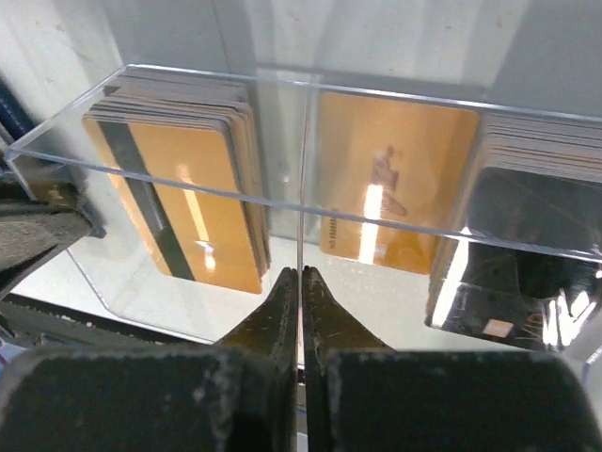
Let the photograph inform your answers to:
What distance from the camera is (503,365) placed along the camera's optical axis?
3.3 centimetres

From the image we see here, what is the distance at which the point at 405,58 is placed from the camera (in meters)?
0.130

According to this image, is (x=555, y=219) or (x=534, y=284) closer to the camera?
(x=555, y=219)

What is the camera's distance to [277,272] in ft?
0.746

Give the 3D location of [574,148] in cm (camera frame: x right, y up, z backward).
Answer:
(7.9, 2.3, -11.6)

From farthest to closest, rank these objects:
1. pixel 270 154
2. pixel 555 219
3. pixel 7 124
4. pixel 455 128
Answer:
pixel 7 124 > pixel 270 154 > pixel 455 128 > pixel 555 219

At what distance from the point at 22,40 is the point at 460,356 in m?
0.208

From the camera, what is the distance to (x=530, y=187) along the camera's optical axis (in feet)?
0.369

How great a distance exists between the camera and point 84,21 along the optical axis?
0.504ft

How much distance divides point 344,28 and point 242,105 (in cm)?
4.3

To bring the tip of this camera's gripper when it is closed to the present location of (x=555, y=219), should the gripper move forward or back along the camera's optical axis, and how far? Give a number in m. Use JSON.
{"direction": "back", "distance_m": 0.033}

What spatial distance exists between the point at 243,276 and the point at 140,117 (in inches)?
3.16

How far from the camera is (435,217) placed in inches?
6.48

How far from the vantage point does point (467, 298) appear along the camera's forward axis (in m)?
0.154

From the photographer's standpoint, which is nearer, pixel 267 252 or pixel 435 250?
pixel 435 250

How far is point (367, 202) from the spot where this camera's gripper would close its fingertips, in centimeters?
4.4

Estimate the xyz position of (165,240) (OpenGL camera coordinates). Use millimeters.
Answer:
(-59, -6, -177)

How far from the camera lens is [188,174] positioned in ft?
0.464

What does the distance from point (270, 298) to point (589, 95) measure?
4.45 inches

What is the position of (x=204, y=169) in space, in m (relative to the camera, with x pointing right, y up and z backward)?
(-0.033, 0.019, -0.139)

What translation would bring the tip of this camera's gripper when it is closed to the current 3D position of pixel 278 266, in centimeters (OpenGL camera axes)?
(-1.2, -0.4, -7.6)

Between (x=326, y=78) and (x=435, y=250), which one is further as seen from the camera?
(x=435, y=250)

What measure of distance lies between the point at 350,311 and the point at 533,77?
0.520ft

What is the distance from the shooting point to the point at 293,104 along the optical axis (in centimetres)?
15.2

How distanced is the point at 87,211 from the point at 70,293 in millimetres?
238

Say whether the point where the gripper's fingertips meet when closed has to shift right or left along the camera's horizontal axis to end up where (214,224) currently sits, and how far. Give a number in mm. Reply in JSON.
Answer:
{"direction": "left", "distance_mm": 34}

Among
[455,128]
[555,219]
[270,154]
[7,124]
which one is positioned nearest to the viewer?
[555,219]
